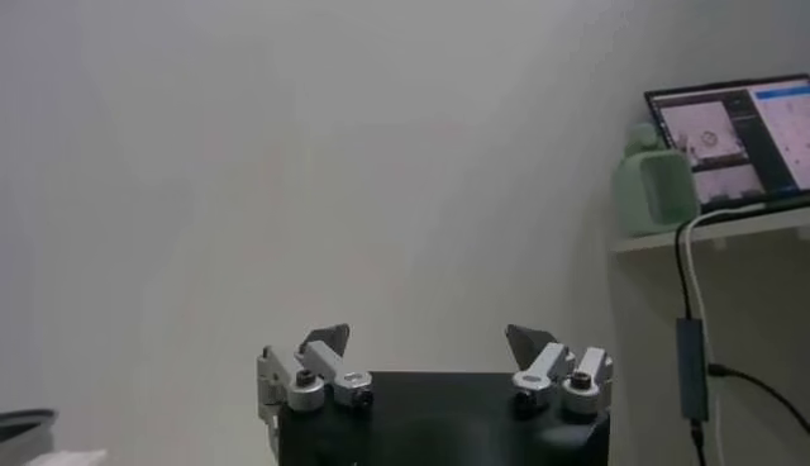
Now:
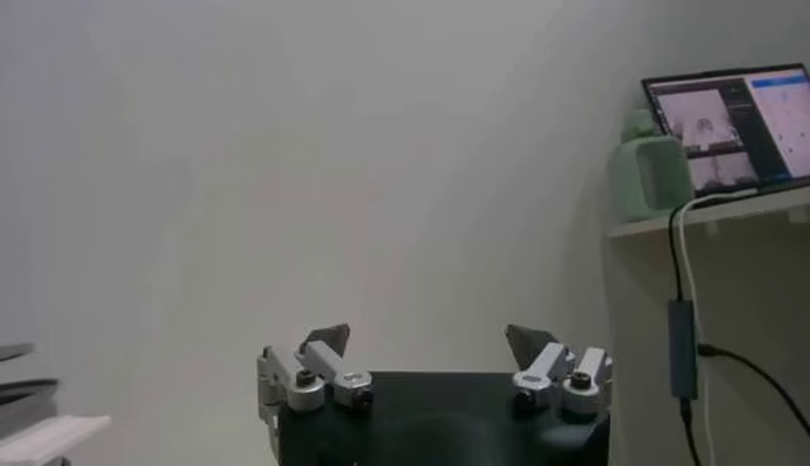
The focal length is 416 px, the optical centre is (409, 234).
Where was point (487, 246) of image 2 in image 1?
[490, 262]
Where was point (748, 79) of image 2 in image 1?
[752, 90]
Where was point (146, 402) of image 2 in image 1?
[144, 424]
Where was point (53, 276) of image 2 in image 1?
[52, 297]
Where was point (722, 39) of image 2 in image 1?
[724, 51]
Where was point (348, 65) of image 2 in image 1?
[349, 81]
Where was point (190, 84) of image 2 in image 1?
[191, 102]
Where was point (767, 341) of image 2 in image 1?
[779, 357]
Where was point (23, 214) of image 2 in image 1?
[23, 235]
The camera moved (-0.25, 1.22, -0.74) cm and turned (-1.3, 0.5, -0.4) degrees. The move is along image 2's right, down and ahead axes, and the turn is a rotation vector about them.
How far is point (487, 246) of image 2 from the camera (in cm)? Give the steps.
Match in image 1: (490, 262)
Lens distortion: small
Corrected for the turn = (490, 262) rotated by (1.3, -0.5, 0.4) degrees = (486, 253)
Shift in y = 253 - 246 = 7 px, too small to triangulate
Depth ≈ 68.3 cm
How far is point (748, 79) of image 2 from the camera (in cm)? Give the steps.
Match in image 1: (752, 90)
Lens distortion: small
Corrected for the turn = (752, 90) rotated by (1.3, -0.5, 0.4) degrees = (750, 83)
Shift in y = 83 - 79 = 4 px, too small to triangulate
Depth ≈ 74.8 cm
